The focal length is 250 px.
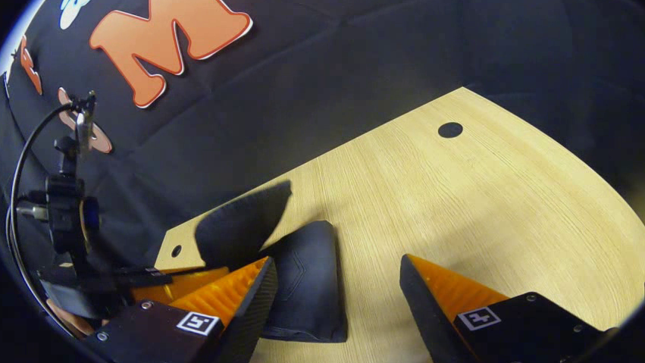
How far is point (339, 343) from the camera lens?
258 mm

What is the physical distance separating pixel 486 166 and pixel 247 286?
0.371 m

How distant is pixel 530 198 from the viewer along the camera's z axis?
241 millimetres

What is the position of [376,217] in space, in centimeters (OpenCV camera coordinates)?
(8.7, 6.7, 38.5)

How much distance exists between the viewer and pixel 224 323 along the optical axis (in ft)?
0.263

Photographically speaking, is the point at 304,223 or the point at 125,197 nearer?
the point at 304,223

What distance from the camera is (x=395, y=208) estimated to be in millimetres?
376

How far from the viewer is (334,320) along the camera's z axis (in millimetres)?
266

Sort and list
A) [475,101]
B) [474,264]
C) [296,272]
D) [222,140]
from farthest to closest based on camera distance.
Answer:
[222,140] > [475,101] > [296,272] > [474,264]

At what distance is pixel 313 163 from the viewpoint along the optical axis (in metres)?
0.605

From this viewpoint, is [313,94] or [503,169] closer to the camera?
[503,169]

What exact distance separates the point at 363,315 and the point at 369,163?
0.328 meters

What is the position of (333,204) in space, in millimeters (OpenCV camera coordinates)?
(22, 51, 461)

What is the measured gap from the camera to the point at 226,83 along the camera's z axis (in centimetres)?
45.0

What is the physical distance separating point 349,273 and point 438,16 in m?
0.594

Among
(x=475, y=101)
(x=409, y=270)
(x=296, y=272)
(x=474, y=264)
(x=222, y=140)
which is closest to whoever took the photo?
(x=409, y=270)

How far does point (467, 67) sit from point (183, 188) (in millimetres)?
878

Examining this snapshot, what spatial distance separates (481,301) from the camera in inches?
3.20

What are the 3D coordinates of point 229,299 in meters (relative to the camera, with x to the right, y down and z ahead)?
(-0.046, 0.068, 0.101)

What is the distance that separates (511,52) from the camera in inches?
15.64

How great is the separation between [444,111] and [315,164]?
1.107ft

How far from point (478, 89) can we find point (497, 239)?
0.457m

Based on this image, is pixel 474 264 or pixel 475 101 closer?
pixel 474 264
